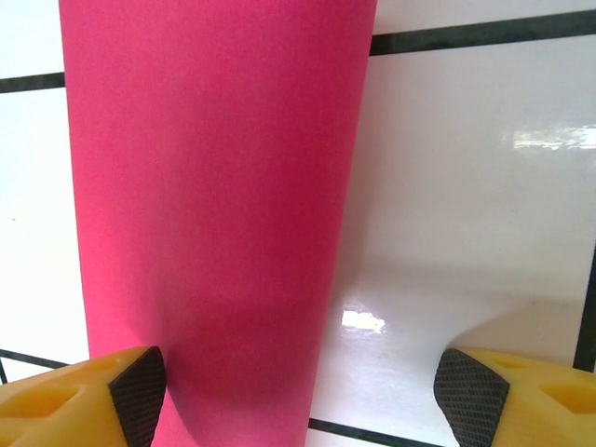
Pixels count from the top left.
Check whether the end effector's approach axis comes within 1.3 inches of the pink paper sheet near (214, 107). No.
